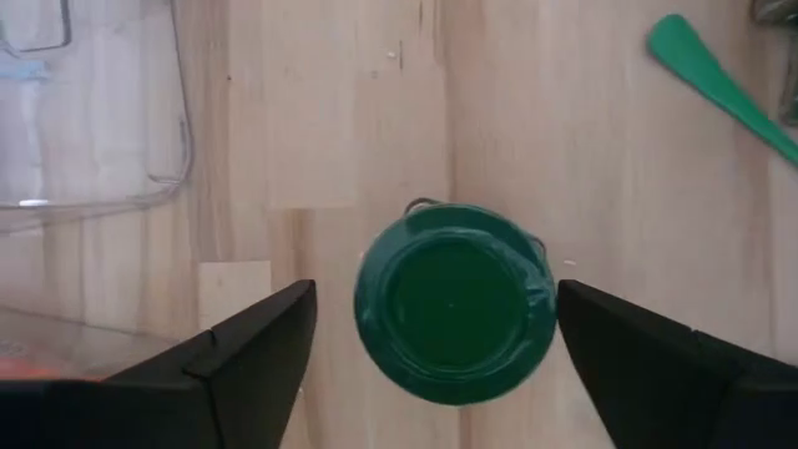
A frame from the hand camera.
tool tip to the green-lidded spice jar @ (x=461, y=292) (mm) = 21
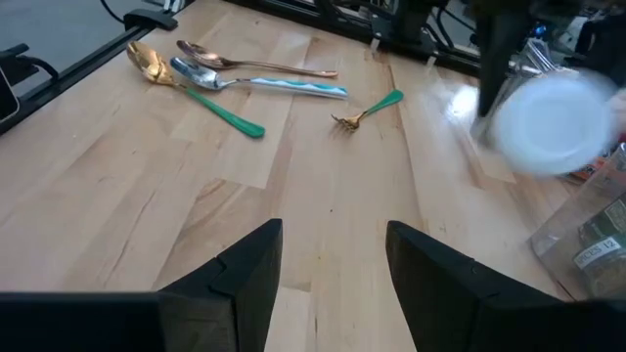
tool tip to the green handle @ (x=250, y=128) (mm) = 192
